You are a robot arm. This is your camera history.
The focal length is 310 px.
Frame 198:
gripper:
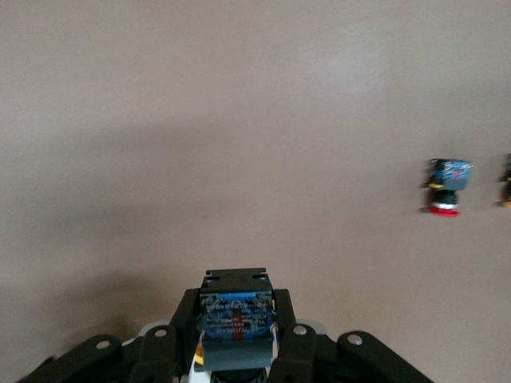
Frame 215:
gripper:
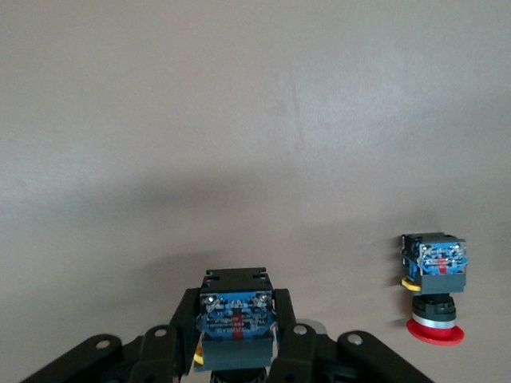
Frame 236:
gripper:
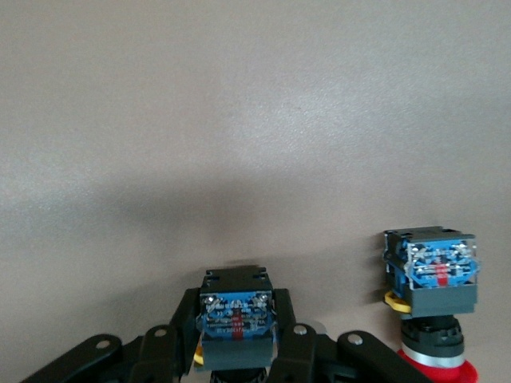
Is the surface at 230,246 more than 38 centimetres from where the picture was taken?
No.
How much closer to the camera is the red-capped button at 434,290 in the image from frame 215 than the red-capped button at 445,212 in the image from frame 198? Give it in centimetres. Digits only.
19.8
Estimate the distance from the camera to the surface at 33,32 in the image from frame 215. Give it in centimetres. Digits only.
22.6
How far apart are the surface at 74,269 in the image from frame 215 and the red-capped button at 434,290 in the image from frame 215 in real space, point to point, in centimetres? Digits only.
27.8
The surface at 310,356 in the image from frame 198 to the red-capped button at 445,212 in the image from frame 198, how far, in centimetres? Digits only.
40.1
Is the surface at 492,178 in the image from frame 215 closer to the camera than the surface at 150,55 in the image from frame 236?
No.
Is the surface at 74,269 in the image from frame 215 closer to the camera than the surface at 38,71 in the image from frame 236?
No.
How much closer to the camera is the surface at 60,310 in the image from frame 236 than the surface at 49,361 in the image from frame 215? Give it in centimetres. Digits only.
8.2
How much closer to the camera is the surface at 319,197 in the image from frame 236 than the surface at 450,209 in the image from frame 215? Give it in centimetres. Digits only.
7.0
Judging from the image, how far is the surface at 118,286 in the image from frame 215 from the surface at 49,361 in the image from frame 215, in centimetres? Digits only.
9.0
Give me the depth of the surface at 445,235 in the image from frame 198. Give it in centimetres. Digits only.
45.9
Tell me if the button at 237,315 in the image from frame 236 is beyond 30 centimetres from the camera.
No.
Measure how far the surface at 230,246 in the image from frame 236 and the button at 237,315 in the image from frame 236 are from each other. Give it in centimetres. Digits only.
4.3
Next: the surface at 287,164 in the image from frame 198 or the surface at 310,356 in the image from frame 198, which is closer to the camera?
surface at 310,356 in the image from frame 198
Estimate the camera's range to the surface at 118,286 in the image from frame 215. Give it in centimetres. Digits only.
25.1
